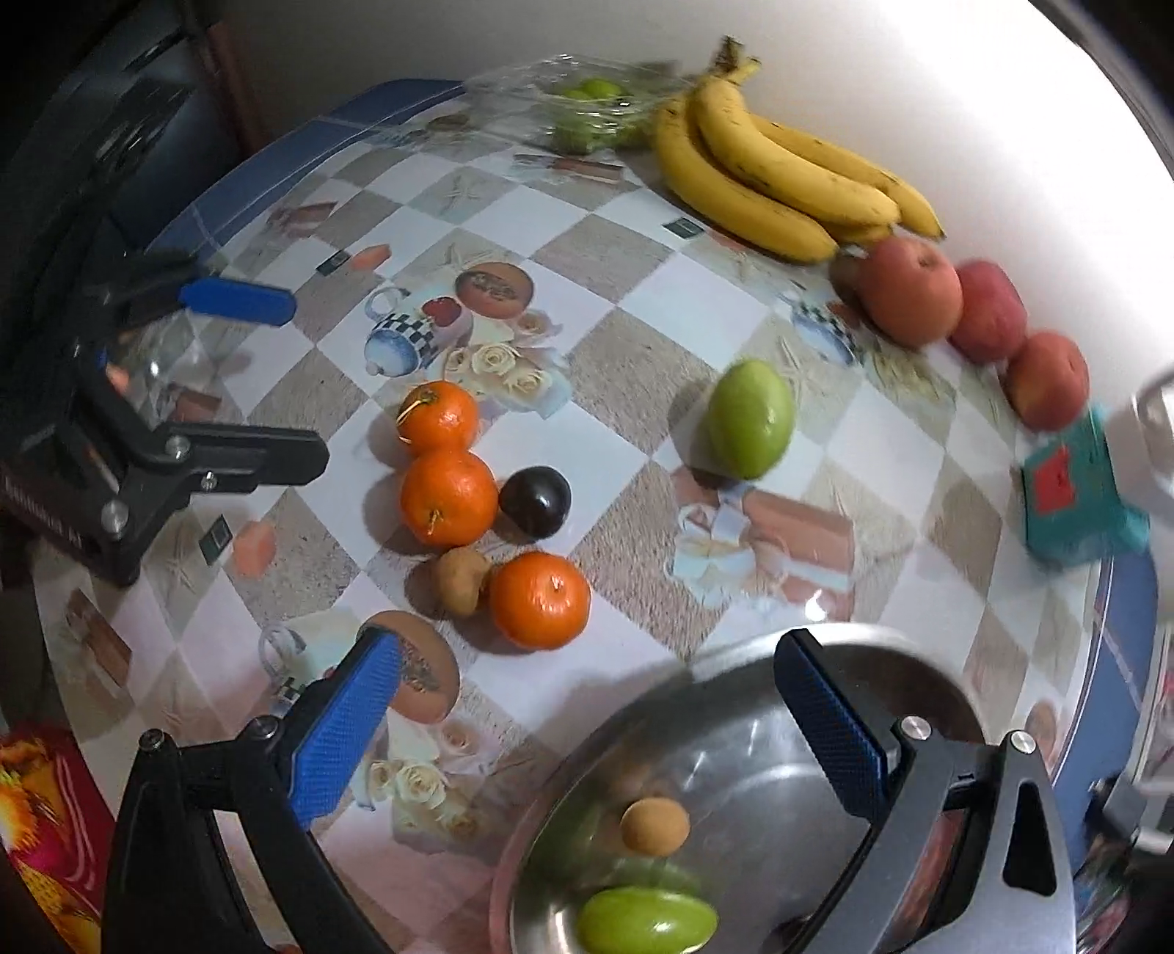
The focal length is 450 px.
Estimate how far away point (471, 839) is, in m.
0.147
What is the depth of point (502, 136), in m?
0.306
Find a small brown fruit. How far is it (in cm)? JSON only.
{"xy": [461, 578], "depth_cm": 16.2}
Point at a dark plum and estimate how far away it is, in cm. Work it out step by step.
Position in the image: (534, 501)
Endpoints: (513, 474), (563, 524)
Apparent size = √((563 − 513)² + (524 − 474)²) = 71 px
Actual size ≈ 2.7 cm
Depth = focal length × actual size ÷ apparent size = 450 × 2.7 ÷ 71 = 17.1 cm
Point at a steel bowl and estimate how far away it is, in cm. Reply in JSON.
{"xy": [742, 742], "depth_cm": 16.0}
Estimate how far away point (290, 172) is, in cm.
31.9
